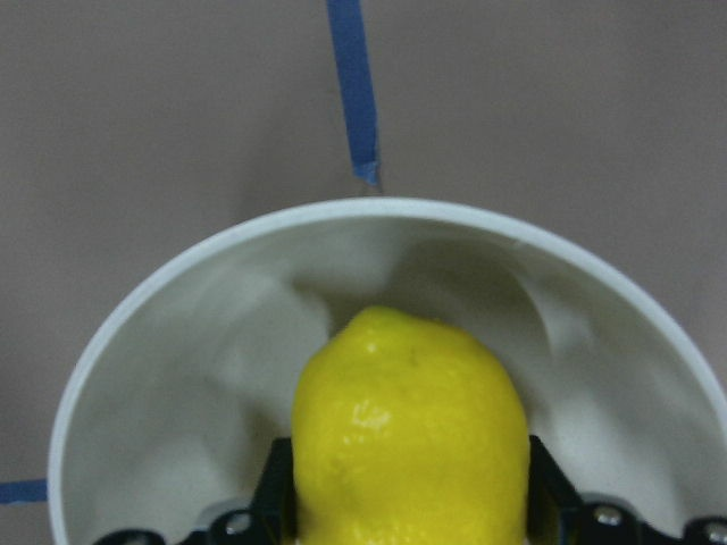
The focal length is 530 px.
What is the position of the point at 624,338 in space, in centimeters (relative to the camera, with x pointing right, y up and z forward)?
(6.9, -1.7, 14.1)

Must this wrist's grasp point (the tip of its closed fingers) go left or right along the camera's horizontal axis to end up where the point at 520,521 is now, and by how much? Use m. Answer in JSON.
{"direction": "right", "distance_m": 0.025}

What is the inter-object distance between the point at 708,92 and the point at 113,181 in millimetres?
185

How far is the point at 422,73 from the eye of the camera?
6.17 inches

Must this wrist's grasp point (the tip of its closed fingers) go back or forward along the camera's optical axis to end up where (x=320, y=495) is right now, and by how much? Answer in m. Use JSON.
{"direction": "back", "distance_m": 0.038}

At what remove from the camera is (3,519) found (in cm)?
21.3

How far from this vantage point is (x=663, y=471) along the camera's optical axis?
0.136 metres

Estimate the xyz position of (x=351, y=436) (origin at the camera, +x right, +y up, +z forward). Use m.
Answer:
(-0.003, -0.037, 0.121)

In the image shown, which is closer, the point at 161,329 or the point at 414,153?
the point at 161,329

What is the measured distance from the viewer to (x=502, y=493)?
0.410 feet

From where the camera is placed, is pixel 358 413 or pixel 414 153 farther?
pixel 414 153

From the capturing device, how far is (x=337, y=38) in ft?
0.513

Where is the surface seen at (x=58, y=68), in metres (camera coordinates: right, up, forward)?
(-0.097, 0.065, 0.166)

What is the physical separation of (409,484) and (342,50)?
122 mm

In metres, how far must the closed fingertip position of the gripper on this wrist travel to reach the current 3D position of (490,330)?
0.050

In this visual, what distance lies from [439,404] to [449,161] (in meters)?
0.076

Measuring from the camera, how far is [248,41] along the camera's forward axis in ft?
0.522

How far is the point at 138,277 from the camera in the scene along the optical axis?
182 millimetres

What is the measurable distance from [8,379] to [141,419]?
95mm

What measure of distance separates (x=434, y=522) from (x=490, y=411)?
29 mm

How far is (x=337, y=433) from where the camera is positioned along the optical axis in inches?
4.82

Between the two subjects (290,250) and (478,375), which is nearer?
(478,375)

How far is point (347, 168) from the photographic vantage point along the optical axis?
0.544 ft

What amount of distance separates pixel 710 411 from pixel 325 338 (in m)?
0.110

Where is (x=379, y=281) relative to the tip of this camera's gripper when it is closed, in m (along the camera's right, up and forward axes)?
(-0.007, 0.056, 0.010)
